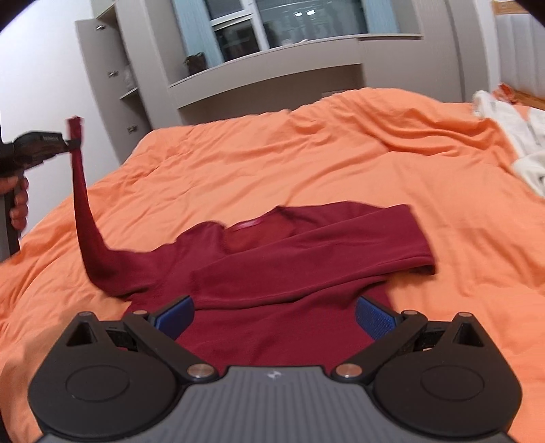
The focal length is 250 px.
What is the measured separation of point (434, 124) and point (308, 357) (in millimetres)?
718

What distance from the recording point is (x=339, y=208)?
42.8 centimetres

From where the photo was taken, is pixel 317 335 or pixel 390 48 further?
pixel 390 48

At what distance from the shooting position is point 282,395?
49 millimetres

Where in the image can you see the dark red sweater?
(273,324)

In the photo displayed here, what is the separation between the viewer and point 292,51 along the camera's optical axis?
133.1 cm

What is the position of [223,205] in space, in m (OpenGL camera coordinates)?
(-0.122, 0.073, -0.587)

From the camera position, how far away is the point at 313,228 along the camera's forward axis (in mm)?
419

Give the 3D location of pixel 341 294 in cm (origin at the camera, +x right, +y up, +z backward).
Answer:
(7.5, -6.6, -27.8)

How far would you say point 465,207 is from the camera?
13.19 inches

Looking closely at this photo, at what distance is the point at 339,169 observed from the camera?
2.001ft

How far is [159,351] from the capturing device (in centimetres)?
6.2

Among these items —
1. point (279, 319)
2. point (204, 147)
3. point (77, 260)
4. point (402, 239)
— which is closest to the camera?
point (279, 319)

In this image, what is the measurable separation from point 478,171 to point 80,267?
3.295 ft

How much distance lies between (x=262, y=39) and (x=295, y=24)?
1.194ft

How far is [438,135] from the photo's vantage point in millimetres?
578

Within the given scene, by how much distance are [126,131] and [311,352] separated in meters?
2.301

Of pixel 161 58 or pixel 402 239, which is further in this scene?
pixel 161 58
